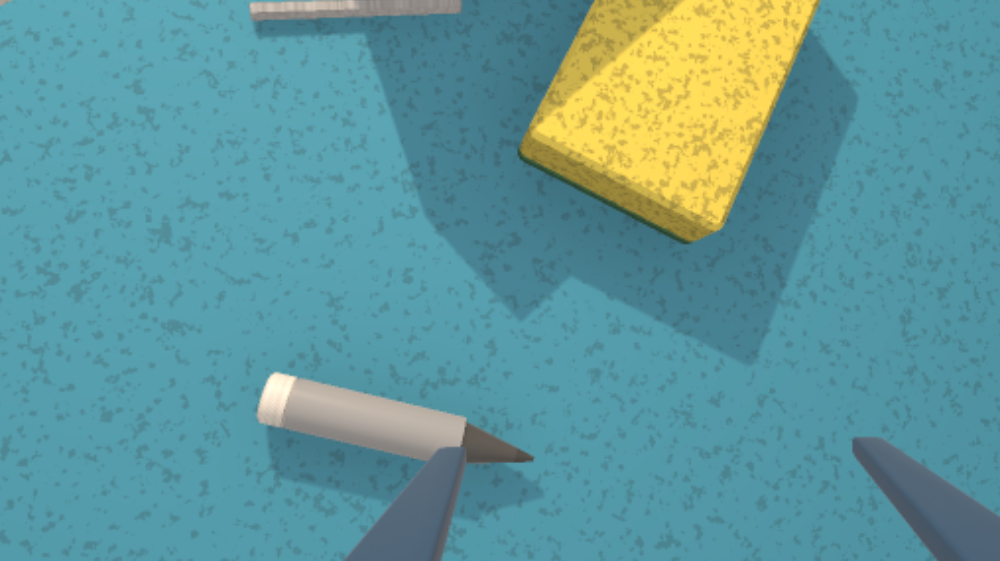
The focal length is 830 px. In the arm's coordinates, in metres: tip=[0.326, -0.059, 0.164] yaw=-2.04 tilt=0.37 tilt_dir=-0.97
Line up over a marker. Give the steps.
Marker: pixel (376, 422)
Going straight down, the gripper lands at: (556, 417)
Error right in the picture: about -0.058 m
Error up in the picture: about 0.002 m
Picture right, in the arm's axes = (cos(yaw), sin(yaw)) = (cos(-2.04), sin(-2.04)) = (-0.452, -0.892)
Picture up, in the arm's axes = (-sin(yaw), cos(yaw)) = (0.892, -0.452)
Move = error right * picture right + error up * picture up = -0.058 * (-0.452, -0.892) + 0.002 * (0.892, -0.452) = (0.028, 0.051) m
New position = tip + move = (0.326, -0.059) + (0.028, 0.051) = (0.354, -0.008) m
Length of the move = sqrt(0.028^2 + 0.051^2) = 0.058 m
Already lined up (within 0.02 m)? 0.058 >= 0.02, so no
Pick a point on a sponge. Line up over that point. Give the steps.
Sponge: pixel (678, 65)
Going straight down, the gripper lands at: (556, 417)
Error right in the picture: about 0.039 m
Error up in the picture: about 0.116 m
Picture right, in the arm's axes = (cos(yaw), sin(yaw)) = (cos(-2.04), sin(-2.04)) = (-0.452, -0.892)
Picture up, in the arm's axes = (-sin(yaw), cos(yaw)) = (0.892, -0.452)
Move = error right * picture right + error up * picture up = 0.039 * (-0.452, -0.892) + 0.116 * (0.892, -0.452) = (0.086, -0.087) m
New position = tip + move = (0.326, -0.059) + (0.086, -0.087) = (0.412, -0.146) m
Length of the move = sqrt(0.086^2 + (-0.087)^2) = 0.122 m
Already lined up (within 0.02 m)? 0.122 >= 0.02, so no
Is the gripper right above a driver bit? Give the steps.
Driver bit: pixel (355, 8)
Going straight down, the gripper lands at: (556, 417)
Error right in the picture: about -0.069 m
Error up in the picture: about 0.143 m
Picture right, in the arm's axes = (cos(yaw), sin(yaw)) = (cos(-2.04), sin(-2.04)) = (-0.452, -0.892)
Picture up, in the arm's axes = (-sin(yaw), cos(yaw)) = (0.892, -0.452)
Move = error right * picture right + error up * picture up = -0.069 * (-0.452, -0.892) + 0.143 * (0.892, -0.452) = (0.159, -0.003) m
New position = tip + move = (0.326, -0.059) + (0.159, -0.003) = (0.485, -0.062) m
Length of the move = sqrt(0.159^2 + (-0.003)^2) = 0.159 m
Lined up (within 0.02 m)? 0.159 >= 0.02, so no
